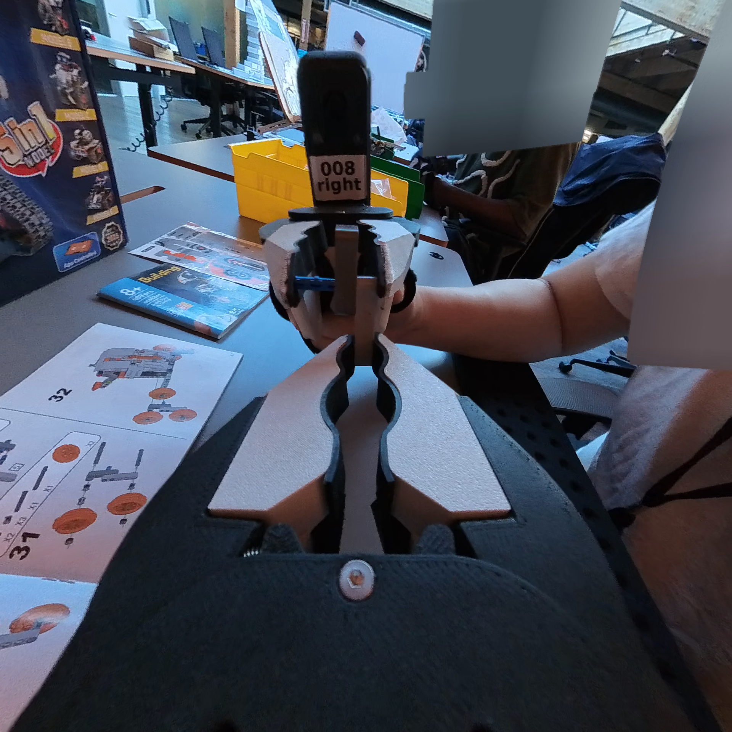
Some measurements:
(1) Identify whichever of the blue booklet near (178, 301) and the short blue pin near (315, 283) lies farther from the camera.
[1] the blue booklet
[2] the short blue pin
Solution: 1
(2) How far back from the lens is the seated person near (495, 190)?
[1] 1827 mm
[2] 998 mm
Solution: 2
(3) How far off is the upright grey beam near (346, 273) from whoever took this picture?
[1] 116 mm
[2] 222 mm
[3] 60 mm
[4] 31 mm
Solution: 1
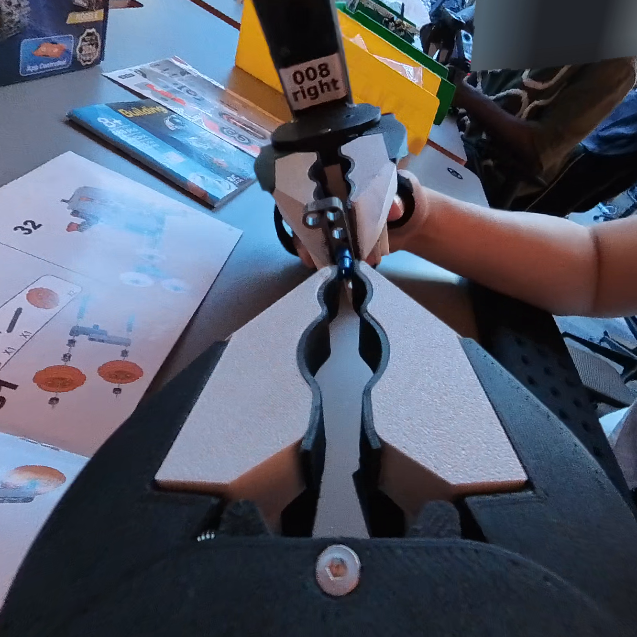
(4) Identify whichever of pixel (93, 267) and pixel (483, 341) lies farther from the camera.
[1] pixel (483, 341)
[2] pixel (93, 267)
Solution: 1
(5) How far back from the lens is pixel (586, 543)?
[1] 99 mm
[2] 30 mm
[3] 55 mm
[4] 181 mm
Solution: 3
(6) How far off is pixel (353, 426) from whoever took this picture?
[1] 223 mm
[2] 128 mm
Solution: 1
